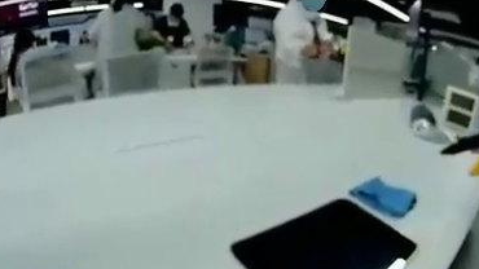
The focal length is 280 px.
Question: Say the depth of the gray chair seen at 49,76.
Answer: The camera is 179.5 cm from the gray chair seen at 49,76.

